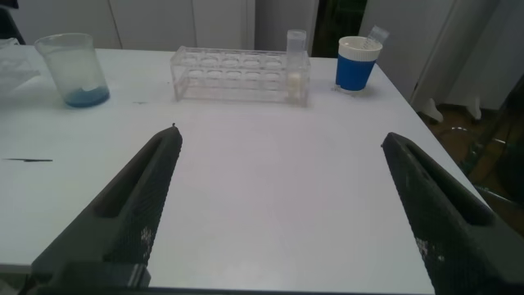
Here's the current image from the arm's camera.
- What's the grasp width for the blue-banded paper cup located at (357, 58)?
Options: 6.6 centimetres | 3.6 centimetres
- 6.6 centimetres
